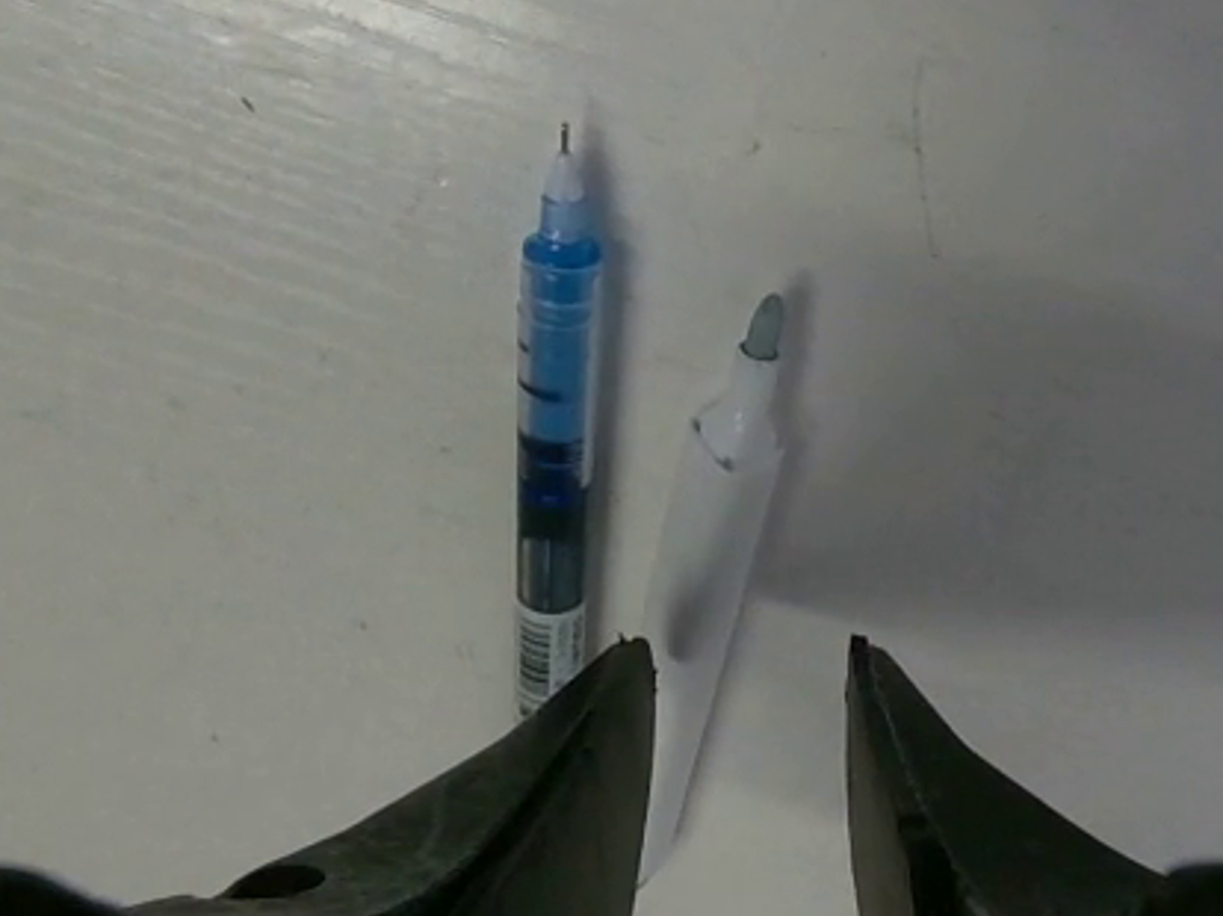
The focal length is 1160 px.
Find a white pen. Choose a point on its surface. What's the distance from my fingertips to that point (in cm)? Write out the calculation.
Where the fingertips would meet: at (743, 676), depth ≈ 14.9 cm
White pen: at (734, 450), depth ≈ 15.0 cm
Ahead = object depth - fingertip depth = 15.0 - 14.9 = 0.1 cm
Right of the fingertips ≈ -0.1 cm
Down from the fingertips ≈ -2.9 cm
Straight-line distance = √(ahead² + right² + down²) = √(0.1² + (-0.1)² + (-2.9)²) = 2.9 cm
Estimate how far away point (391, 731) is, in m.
0.188
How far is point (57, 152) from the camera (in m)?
0.131
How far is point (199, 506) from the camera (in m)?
0.162
